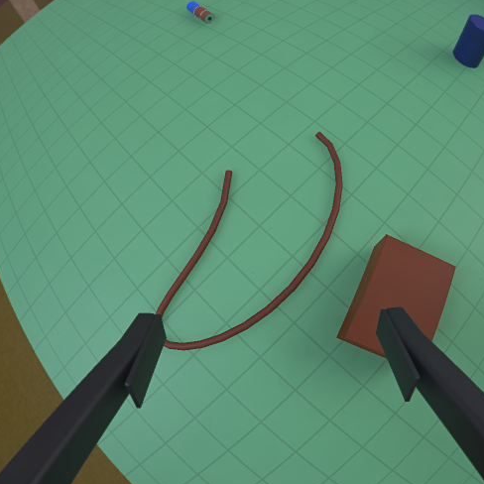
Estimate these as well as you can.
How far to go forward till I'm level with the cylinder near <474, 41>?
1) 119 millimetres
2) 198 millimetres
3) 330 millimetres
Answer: 2) 198 millimetres
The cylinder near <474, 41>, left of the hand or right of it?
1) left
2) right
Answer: 2) right
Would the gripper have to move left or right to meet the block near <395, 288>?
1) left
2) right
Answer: 2) right
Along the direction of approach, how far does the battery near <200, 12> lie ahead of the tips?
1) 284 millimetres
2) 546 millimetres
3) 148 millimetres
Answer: 1) 284 millimetres
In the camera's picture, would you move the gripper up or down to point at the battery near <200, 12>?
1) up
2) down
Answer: 1) up
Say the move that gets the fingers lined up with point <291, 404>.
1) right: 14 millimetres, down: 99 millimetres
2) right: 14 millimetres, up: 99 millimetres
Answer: 1) right: 14 millimetres, down: 99 millimetres
